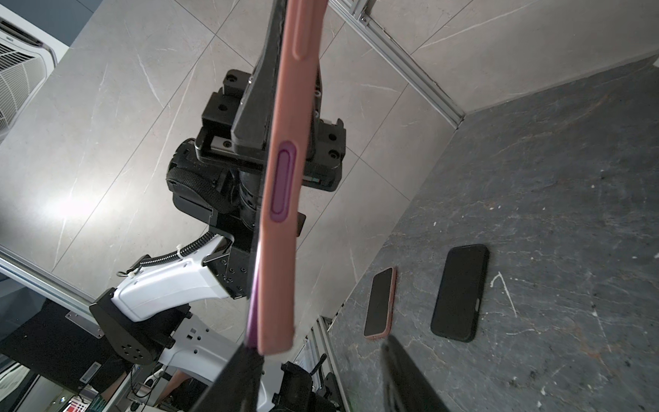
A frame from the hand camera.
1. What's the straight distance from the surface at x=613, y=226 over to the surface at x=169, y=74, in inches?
Roughly 35.1in.
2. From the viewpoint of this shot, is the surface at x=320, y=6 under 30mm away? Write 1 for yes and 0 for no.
0
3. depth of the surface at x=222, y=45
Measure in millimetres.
Roughly 666mm.
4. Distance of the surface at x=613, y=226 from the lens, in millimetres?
Roughly 309mm.
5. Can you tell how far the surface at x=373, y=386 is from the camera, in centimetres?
Roughly 46.9cm.
